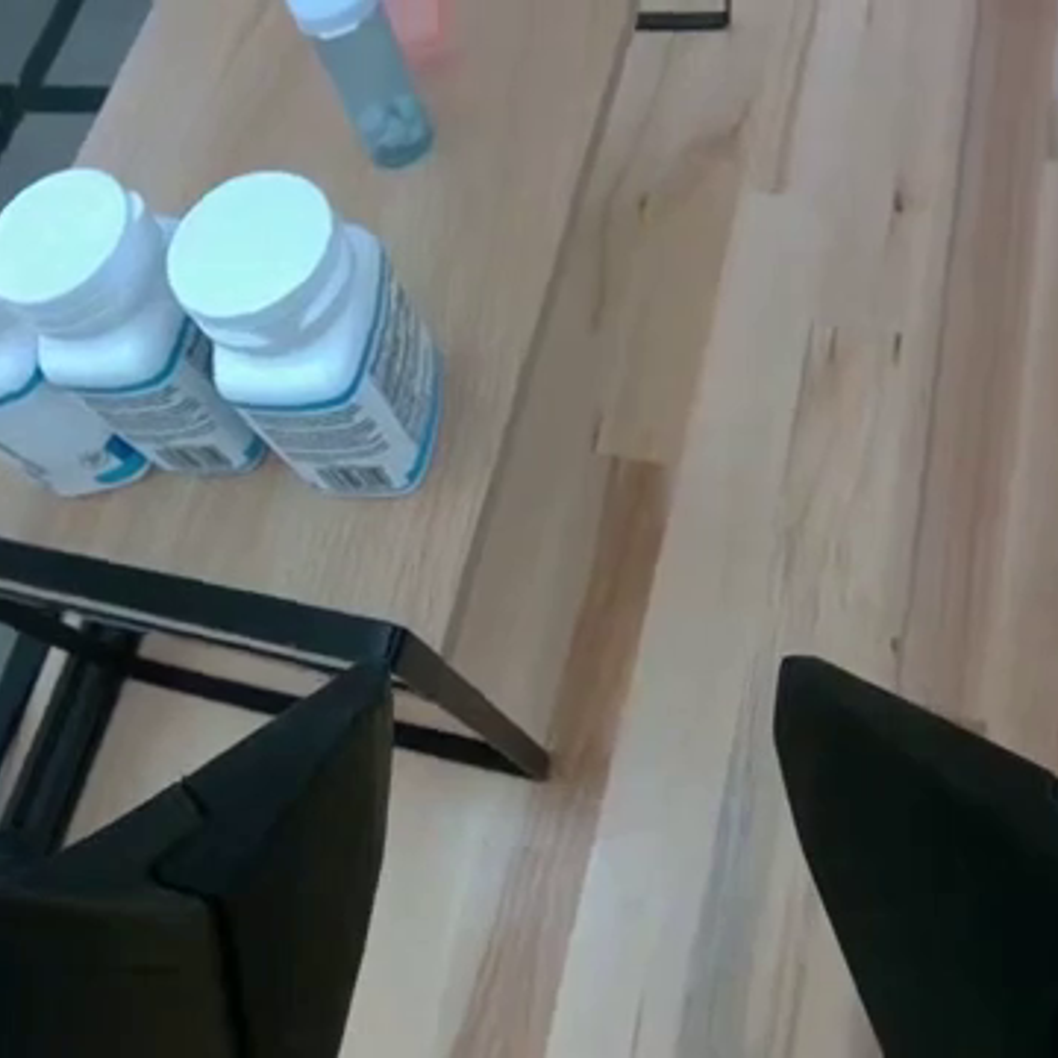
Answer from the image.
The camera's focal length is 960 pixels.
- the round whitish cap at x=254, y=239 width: 1.5 inches.
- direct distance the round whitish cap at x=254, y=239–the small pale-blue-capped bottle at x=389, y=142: 4.8 inches.
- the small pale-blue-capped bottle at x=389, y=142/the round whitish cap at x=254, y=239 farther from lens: The small pale-blue-capped bottle.
